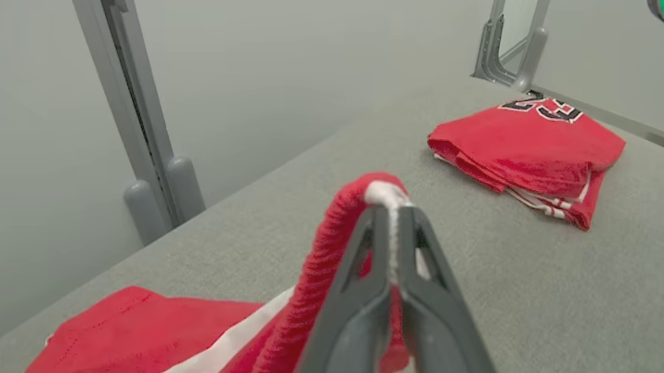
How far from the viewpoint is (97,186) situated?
673mm

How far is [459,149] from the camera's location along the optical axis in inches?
18.70

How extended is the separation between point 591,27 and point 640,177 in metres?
0.79

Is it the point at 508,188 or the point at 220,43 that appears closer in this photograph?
the point at 508,188

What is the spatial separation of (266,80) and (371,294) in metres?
0.78

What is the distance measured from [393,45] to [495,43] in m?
0.41

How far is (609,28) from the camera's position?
3.492 ft

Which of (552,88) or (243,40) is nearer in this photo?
(243,40)

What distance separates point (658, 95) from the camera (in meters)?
1.06

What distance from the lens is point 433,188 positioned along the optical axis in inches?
18.33

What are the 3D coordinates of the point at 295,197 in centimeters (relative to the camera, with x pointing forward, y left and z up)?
(47.0, 3.6, -1.1)

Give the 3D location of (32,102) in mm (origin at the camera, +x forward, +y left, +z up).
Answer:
(570, 342, 97)

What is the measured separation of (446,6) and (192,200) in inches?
29.53

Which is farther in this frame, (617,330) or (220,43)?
(220,43)

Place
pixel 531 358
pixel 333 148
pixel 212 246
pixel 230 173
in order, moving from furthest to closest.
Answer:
pixel 230 173 → pixel 333 148 → pixel 212 246 → pixel 531 358

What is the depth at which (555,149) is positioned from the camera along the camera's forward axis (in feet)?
1.50

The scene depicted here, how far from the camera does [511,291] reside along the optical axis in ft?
1.18

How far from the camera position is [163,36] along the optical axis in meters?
0.66

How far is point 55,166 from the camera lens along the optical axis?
620 mm

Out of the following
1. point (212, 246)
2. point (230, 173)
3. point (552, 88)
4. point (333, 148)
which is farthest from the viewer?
point (552, 88)

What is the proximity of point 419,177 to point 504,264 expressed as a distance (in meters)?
0.14

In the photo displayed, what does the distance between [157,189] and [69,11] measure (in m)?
0.28

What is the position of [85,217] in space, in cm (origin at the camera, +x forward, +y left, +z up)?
(67.6, 33.5, -4.3)
